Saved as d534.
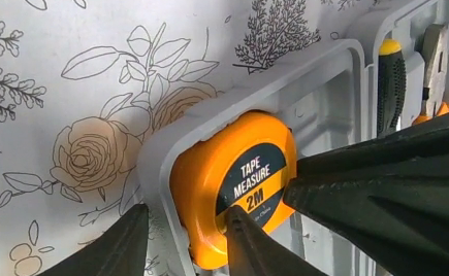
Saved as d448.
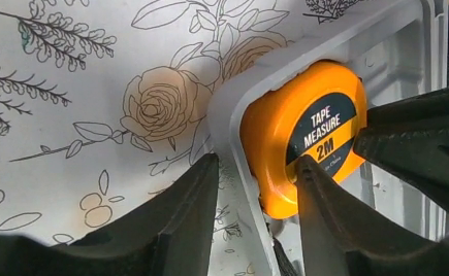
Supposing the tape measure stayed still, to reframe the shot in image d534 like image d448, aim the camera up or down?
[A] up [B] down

B

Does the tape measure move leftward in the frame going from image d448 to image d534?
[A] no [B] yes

B

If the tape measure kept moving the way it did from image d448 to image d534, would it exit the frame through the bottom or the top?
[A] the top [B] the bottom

B

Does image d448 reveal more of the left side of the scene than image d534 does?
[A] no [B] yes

B

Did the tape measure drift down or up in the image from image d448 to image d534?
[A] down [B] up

A

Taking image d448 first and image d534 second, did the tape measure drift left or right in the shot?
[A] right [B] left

B

